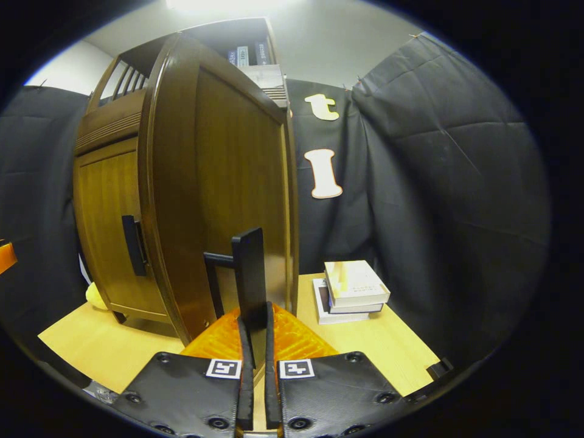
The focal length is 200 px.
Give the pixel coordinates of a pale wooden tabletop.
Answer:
[385, 353]

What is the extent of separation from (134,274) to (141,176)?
347 mm

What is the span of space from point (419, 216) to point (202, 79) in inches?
35.07

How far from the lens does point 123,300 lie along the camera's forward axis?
33.6 cm

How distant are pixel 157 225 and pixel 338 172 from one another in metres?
1.127

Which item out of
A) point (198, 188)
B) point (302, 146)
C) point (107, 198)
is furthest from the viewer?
point (302, 146)

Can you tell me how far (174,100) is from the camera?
0.095 meters

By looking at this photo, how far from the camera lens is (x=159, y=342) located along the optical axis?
1.175ft

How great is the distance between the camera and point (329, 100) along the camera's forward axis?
1.122 meters

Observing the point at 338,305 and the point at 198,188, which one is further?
the point at 338,305

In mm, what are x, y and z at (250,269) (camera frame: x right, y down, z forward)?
(-24, 35, 111)

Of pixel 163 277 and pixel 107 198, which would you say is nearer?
pixel 163 277

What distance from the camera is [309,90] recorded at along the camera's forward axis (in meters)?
1.118

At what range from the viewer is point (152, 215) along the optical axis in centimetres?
9.5

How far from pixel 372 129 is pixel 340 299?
100.9 cm

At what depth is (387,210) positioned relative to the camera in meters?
0.923

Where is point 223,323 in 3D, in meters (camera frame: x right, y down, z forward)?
(-0.039, 0.073, 0.099)

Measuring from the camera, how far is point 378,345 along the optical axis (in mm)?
397
